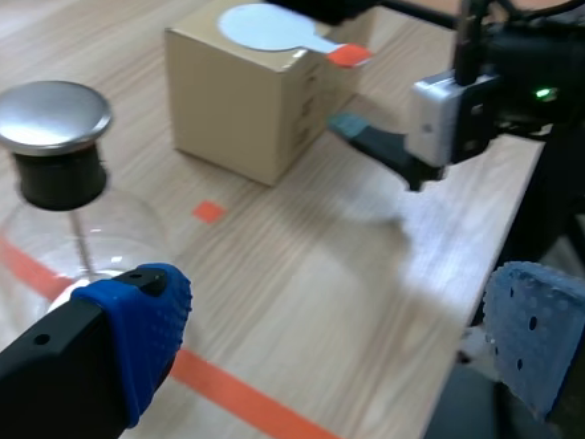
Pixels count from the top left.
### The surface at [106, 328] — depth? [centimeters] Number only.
9.6

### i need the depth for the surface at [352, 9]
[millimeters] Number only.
414

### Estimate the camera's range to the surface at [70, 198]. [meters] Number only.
0.233

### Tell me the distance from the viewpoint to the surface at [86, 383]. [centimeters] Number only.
8.9

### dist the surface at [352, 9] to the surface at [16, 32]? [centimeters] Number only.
35.9

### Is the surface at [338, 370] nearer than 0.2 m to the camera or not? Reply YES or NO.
NO

